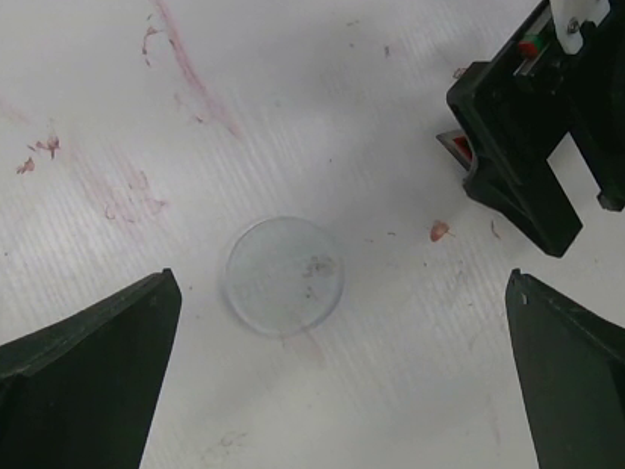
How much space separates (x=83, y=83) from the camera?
310 mm

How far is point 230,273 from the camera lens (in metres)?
0.32

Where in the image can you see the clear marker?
(283,276)

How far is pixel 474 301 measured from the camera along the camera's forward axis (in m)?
0.34

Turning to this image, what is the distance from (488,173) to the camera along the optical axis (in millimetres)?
284

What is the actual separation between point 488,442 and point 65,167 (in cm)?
27.5

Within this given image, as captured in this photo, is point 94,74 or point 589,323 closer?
point 589,323

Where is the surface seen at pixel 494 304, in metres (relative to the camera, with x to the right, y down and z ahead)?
(0.106, 0.041, 0.339)

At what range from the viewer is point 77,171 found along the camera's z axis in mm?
309

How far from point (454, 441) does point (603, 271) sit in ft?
0.45

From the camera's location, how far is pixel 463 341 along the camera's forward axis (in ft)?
1.10

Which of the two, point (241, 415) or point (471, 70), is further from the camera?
point (241, 415)

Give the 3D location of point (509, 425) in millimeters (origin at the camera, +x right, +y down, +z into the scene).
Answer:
(115, 112, 340)

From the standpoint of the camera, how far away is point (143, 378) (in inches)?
5.19

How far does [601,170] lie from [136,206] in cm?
22.4

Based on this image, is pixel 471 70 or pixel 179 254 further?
pixel 179 254

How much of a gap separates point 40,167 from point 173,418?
5.66 inches

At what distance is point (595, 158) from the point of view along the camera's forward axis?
0.761ft
